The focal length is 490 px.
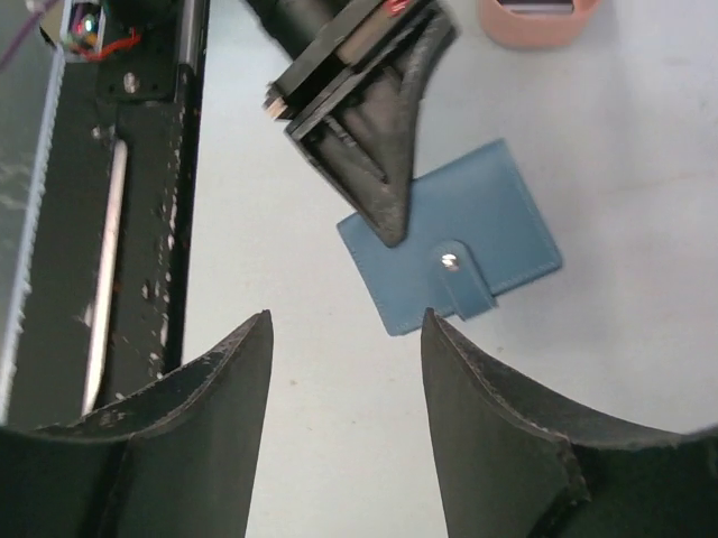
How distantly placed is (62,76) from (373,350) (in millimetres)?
380

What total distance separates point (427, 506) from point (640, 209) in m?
0.290

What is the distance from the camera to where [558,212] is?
400 mm

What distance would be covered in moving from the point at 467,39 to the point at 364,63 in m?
0.267

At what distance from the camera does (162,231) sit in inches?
15.80

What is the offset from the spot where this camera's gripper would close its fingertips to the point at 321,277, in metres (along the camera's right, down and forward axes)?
(-0.026, -0.010, 0.241)

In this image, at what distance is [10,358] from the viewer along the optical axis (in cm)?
37.2

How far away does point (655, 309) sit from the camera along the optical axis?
37.8cm

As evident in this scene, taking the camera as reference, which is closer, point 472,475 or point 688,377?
point 472,475

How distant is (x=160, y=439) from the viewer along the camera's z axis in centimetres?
6.2

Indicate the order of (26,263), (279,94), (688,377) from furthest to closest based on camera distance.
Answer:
(26,263)
(688,377)
(279,94)

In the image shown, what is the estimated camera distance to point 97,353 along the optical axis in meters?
0.374

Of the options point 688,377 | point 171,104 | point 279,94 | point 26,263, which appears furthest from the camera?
point 171,104

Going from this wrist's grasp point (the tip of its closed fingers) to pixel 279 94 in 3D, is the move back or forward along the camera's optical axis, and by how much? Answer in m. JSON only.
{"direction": "forward", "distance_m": 0.082}

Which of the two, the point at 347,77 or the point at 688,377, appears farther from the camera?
the point at 688,377

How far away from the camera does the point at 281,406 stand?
0.365 meters

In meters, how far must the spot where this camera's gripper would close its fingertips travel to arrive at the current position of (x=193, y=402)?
0.073

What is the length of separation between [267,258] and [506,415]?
13.22 inches

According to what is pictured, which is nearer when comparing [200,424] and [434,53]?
[200,424]

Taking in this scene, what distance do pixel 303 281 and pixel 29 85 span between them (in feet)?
1.056

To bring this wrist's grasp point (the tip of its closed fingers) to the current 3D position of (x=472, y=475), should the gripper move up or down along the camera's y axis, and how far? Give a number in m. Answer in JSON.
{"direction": "down", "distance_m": 0.022}

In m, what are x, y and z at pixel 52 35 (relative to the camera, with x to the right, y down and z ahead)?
(-0.293, -0.224, 0.452)

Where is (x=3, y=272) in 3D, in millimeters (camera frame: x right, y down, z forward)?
(-294, 3, 391)

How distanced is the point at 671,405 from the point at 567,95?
0.268 m

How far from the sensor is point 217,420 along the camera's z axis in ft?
0.284

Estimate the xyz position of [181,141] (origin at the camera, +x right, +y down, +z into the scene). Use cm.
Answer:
(-15.7, -11.2, 42.3)

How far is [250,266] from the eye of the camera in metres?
0.394
